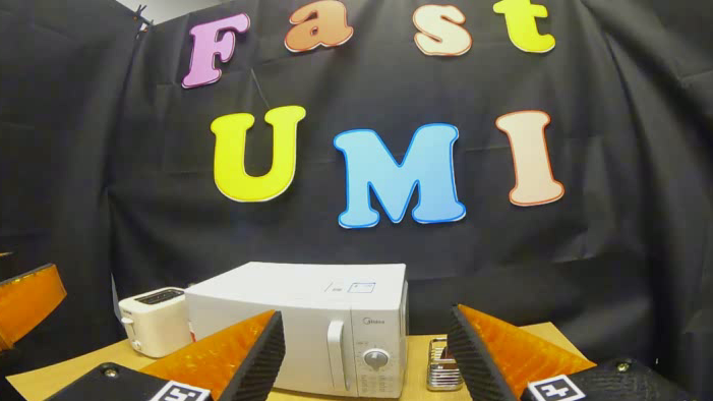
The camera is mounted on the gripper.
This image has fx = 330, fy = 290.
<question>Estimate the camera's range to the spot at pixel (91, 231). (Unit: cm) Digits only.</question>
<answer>88.8</answer>
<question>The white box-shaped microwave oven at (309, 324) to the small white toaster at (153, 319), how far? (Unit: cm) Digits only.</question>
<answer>40.0</answer>
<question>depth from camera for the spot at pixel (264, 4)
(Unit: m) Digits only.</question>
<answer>0.960</answer>
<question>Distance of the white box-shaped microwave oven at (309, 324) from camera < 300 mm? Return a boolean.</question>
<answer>false</answer>
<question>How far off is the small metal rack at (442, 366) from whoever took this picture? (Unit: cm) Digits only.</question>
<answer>52.1</answer>
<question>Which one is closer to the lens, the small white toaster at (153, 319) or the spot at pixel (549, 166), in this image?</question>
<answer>small white toaster at (153, 319)</answer>
